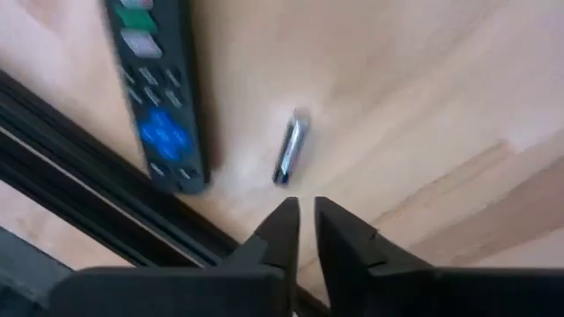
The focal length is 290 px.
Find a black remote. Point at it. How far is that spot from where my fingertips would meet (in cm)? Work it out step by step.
Where the fingertips would meet: pixel (310, 211), depth ≈ 11.0 cm
Black remote: pixel (159, 106), depth ≈ 15.1 cm
Ahead = object depth − fingertip depth = 15.1 − 11.0 = 4.1 cm
Right of the fingertips ≈ -7.6 cm
Down from the fingertips ≈ -4.8 cm
Total distance = √(ahead² + right² + down²) = √(4.1² + (-7.6)² + (-4.8)²) = 9.9 cm
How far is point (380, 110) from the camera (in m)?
0.147
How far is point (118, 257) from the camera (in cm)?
26.0
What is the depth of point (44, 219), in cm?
25.4
